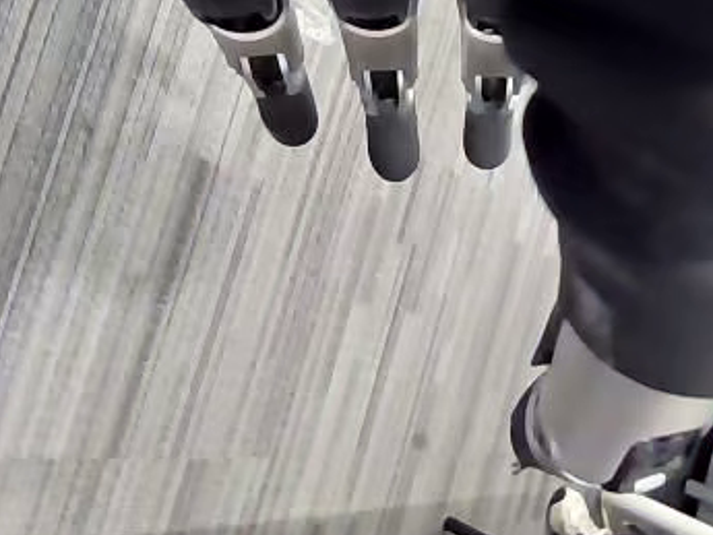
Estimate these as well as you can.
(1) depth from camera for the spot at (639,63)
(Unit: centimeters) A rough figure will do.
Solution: It's 6 centimeters away.
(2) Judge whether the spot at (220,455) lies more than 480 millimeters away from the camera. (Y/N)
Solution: Y
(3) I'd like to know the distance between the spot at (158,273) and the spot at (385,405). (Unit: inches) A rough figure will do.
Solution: approx 19 inches
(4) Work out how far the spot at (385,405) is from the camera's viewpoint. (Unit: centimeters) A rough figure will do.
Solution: Its depth is about 110 centimeters.
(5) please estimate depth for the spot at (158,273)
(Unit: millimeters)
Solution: Looks like 799 millimeters.
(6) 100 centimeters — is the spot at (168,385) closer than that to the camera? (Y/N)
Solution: Y
